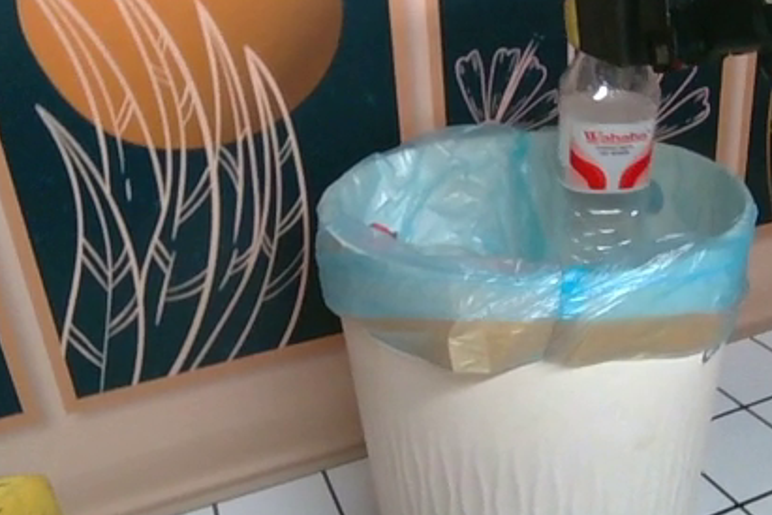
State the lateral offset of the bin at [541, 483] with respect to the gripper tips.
Right: 0.066 m.
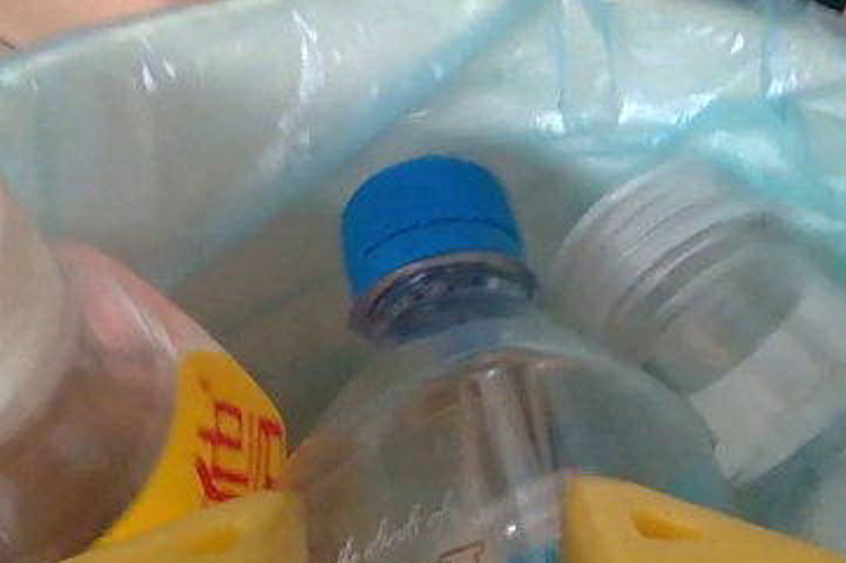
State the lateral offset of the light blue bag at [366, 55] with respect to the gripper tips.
Left: 0.010 m.
